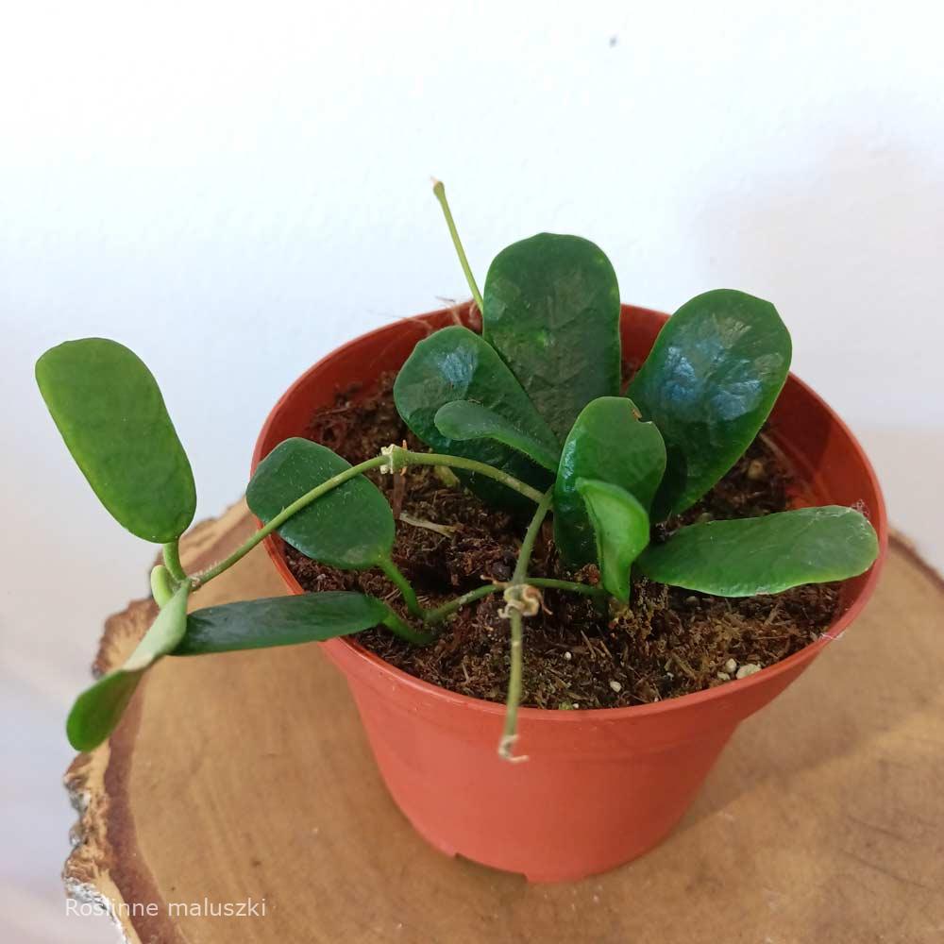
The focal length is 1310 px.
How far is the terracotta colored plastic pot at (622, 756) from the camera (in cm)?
28.7
